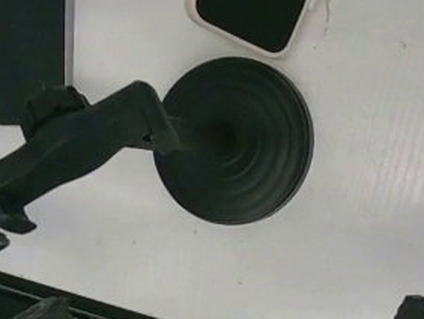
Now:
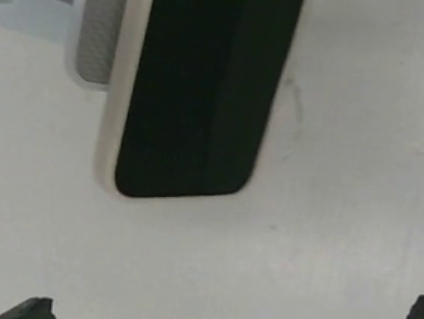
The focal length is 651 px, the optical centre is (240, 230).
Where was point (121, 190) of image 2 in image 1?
[199, 13]
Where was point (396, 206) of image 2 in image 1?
[387, 85]
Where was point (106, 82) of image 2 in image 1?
out of view
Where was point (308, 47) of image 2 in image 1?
out of view
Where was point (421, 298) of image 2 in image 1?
on the gripper
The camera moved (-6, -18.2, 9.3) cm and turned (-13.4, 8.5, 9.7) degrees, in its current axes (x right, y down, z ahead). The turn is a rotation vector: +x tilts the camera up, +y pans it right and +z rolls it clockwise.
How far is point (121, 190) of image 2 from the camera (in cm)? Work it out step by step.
Match in image 1: (199, 13)
Lens distortion: small
Without the rotation = (199, 13) rotated by (13.4, -8.5, -9.7) degrees = (34, -162)
Disparity in y = -162 - 190 = -352 px
Pixels from centre = -162 - 230 = -392 px
Depth = (focal length · move down - pixels from centre · move ahead) / disparity = (651 · (-18.2) - (-392) · 9.3) / (-352) = (-11848.2 - (-3645.6)) / (-352) = -8202.6 / (-352) = 23.3 cm
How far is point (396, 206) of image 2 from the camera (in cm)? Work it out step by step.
Match in image 1: (387, 85)
Lens distortion: small
Without the rotation = (387, 85) rotated by (13.4, -8.5, -9.7) degrees = (255, -98)
Disparity in y = -98 - 206 = -304 px
Pixels from centre = -98 - 230 = -328 px
Depth = (focal length · move down - pixels from centre · move ahead) / disparity = (651 · (-18.2) - (-328) · 9.3) / (-304) = (-11848.2 - (-3050.4)) / (-304) = -8797.8 / (-304) = 28.9 cm
